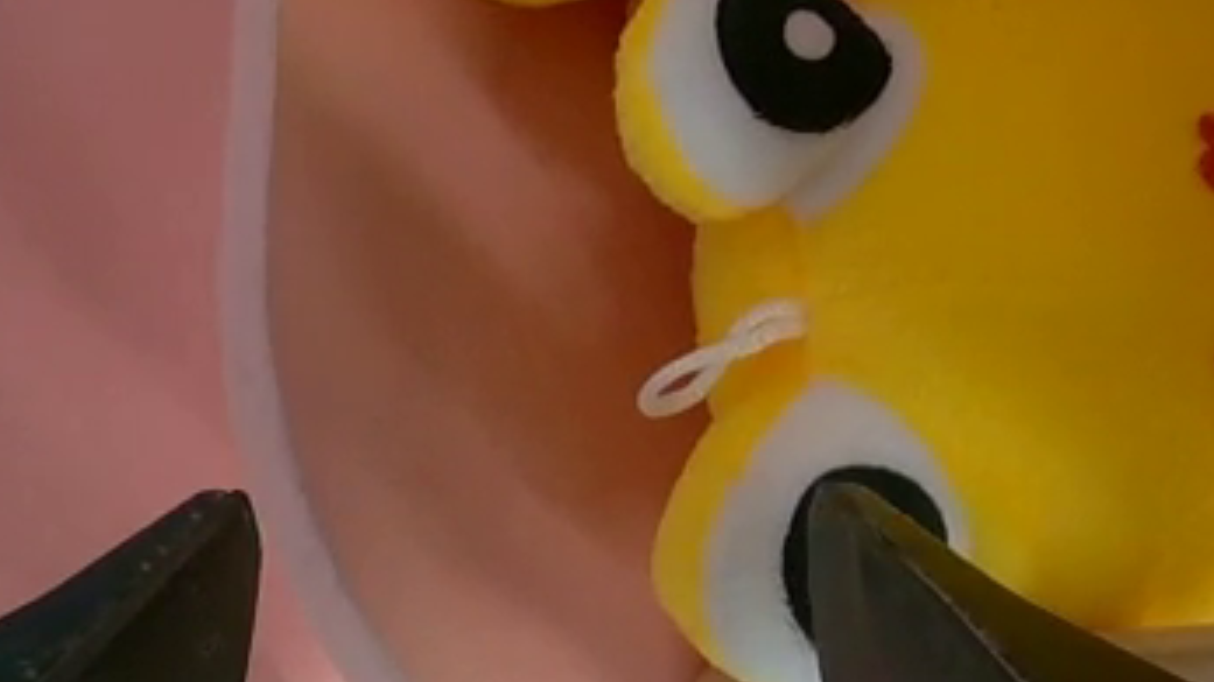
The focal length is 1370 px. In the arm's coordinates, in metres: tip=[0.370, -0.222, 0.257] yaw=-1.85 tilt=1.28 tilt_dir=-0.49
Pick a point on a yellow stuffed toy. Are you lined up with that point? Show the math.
Yellow stuffed toy: at (1054, 267)
Spot straight below the gripper: (350, 580)
Error right in the picture ≈ 0.058 m
Error up in the picture ≈ 0.034 m
Picture right, in the arm's axes = (cos(yaw), sin(yaw)) = (cos(-1.85), sin(-1.85)) = (-0.276, -0.961)
Picture up, in the arm's axes = (-sin(yaw), cos(yaw)) = (0.961, -0.276)
Move = error right × picture right + error up × picture up = 0.058 × (-0.276, -0.961) + 0.034 × (0.961, -0.276) = (0.017, -0.065) m
New position = tip + move = (0.370, -0.222) + (0.017, -0.065) = (0.387, -0.287) m
Length of the move = √(0.017² + (-0.065)²) = 0.067 m
Lined up (within 0.02 m)? 0.067 ≥ 0.02, so no
